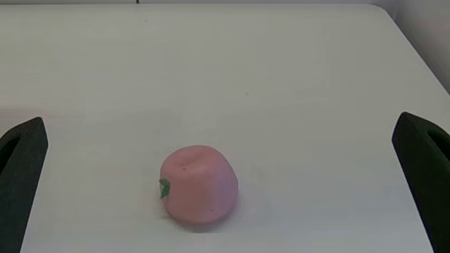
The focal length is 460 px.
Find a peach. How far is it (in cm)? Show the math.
Location: (199, 184)
Opposite edges: (198, 145), (198, 223)
Size in the image = 223 − 145 = 78 px
Real size ≈ 5.7 cm
Distance from the camera = focal length × real size / size in the image = 460 × 5.7 / 78 = 33.6 cm
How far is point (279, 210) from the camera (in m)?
0.36
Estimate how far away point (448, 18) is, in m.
0.54
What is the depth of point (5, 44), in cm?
60.3
